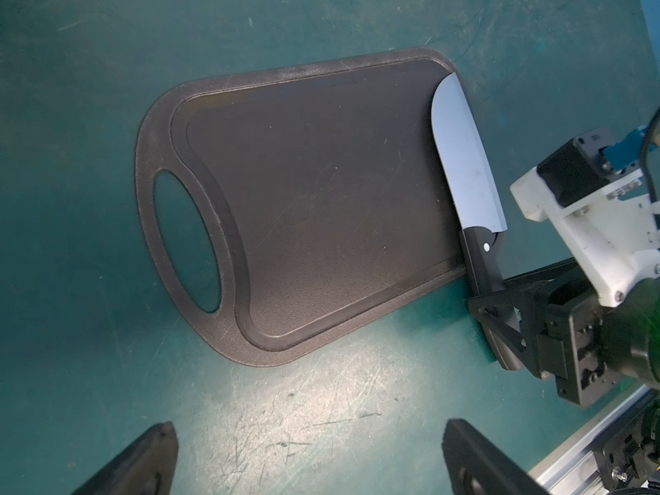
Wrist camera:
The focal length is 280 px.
The point at 599,213 from the point at 617,408, distance (centimeters)? ~29.8 cm
Which has the larger distance to the camera, the point at 274,380 or the point at 127,274? The point at 274,380 is more distant.
Which object has the greater depth, the point at 617,408 or the point at 265,283? That would be the point at 617,408.
For this image, determine the depth of the point at 120,363. (Unit: centimeters) Depth: 16.5 cm.
